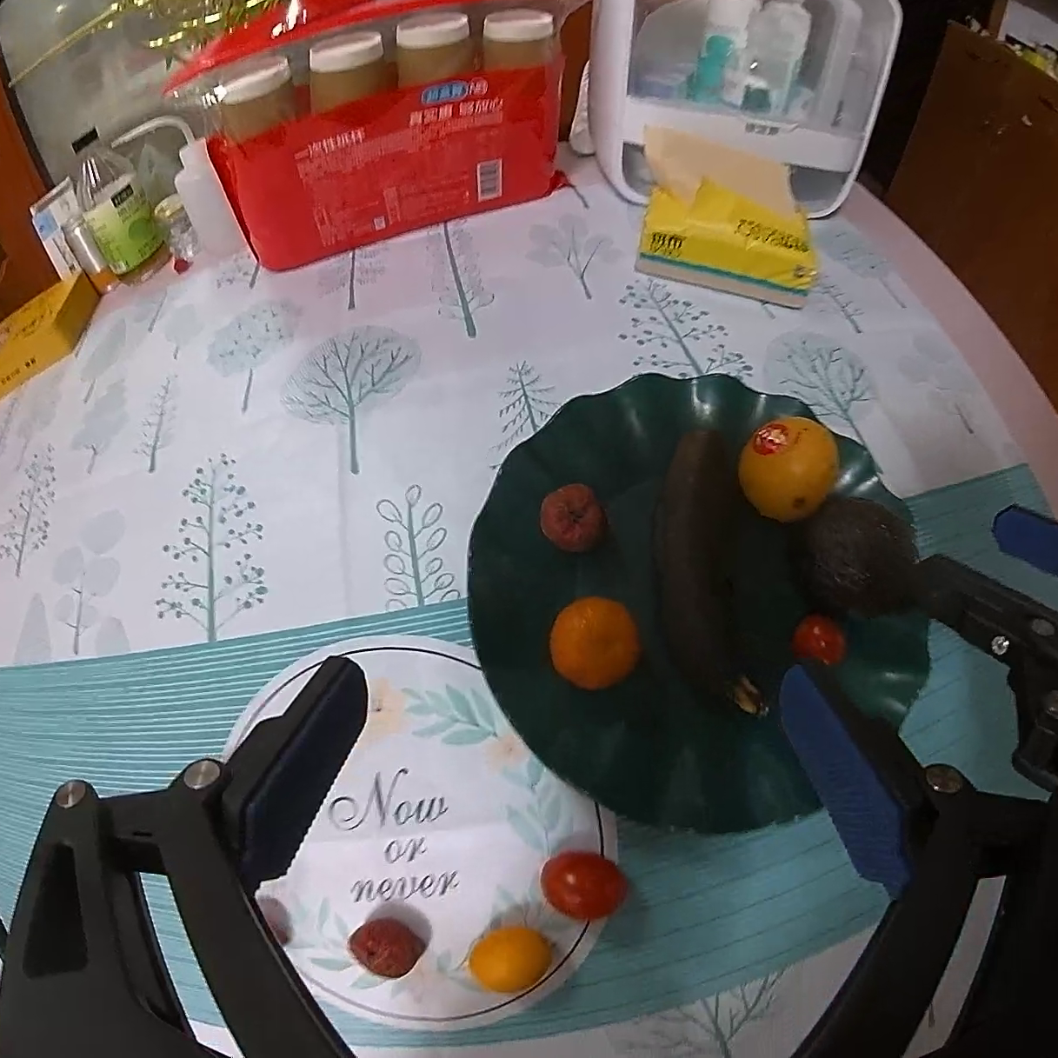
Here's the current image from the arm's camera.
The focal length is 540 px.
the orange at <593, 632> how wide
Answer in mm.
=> About 37 mm across.
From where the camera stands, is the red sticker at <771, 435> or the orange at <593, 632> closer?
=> The orange is nearer the lens.
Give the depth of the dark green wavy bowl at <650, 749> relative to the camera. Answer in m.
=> Its depth is about 0.22 m.
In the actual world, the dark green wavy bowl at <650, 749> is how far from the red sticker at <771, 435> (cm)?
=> Somewhere around 16 cm.
